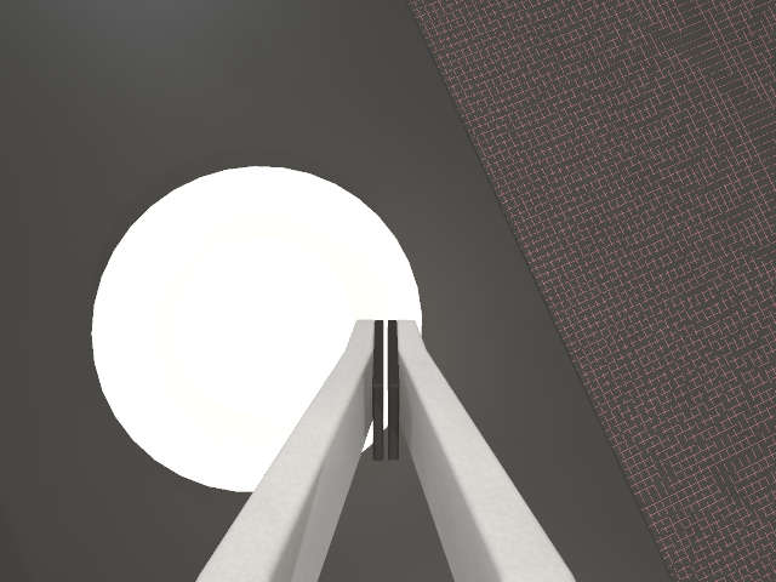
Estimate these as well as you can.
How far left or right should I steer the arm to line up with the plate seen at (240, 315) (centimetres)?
Looks like 7.8 centimetres left.
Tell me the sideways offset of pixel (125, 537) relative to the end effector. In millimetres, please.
Around 135 millimetres left.
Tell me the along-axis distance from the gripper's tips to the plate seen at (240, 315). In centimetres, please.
Approximately 13.2 centimetres.
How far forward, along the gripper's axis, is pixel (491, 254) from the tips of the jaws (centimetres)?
16.1 centimetres in the pointing direction.
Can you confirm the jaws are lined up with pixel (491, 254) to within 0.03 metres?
No.
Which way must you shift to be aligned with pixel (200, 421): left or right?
Left.
